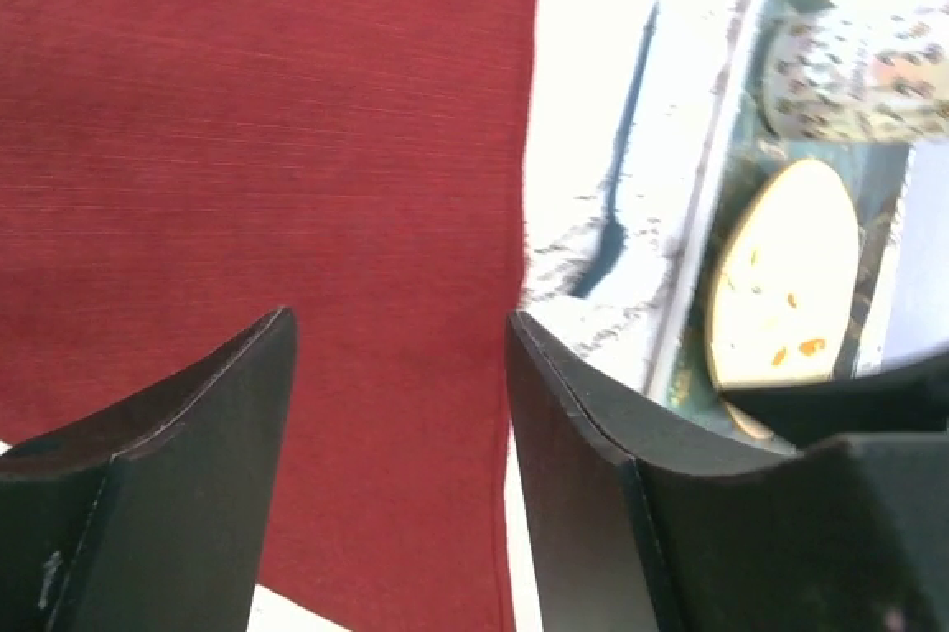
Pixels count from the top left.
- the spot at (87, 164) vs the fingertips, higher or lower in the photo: higher
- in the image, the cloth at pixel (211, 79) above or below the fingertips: above
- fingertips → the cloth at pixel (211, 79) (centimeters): 13.1
